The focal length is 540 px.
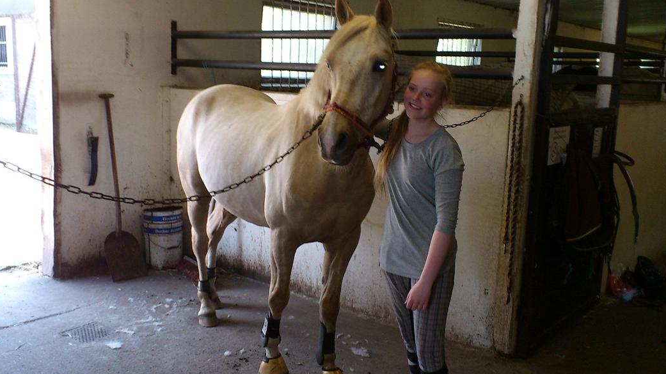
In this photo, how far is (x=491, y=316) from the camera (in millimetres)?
2776

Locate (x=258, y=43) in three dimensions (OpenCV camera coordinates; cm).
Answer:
(-70, -135, 501)

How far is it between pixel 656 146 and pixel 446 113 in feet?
7.53

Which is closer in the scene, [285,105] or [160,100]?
[285,105]

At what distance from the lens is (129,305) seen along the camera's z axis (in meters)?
3.33

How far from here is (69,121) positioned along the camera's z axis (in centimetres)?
367

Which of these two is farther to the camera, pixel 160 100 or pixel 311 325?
pixel 160 100

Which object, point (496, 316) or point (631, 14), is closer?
point (496, 316)

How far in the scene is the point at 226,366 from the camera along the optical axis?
8.60 feet

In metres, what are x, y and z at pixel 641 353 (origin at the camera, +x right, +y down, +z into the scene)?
(1.62, 0.88, 2.87)

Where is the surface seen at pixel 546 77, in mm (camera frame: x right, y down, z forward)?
(988, -509, 2491)

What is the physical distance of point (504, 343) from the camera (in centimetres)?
274

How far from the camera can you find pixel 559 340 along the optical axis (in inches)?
117

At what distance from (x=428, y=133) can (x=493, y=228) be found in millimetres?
1201

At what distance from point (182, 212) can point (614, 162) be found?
9.99 ft

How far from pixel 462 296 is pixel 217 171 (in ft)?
4.78

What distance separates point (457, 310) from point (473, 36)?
1.42m

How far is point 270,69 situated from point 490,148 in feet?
5.32

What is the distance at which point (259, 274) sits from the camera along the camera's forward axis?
3817mm

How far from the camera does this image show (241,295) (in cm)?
358

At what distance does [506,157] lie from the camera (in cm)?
259

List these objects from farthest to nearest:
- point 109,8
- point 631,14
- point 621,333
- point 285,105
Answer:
point 631,14
point 109,8
point 621,333
point 285,105

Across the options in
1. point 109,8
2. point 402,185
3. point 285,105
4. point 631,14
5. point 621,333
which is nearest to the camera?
point 402,185
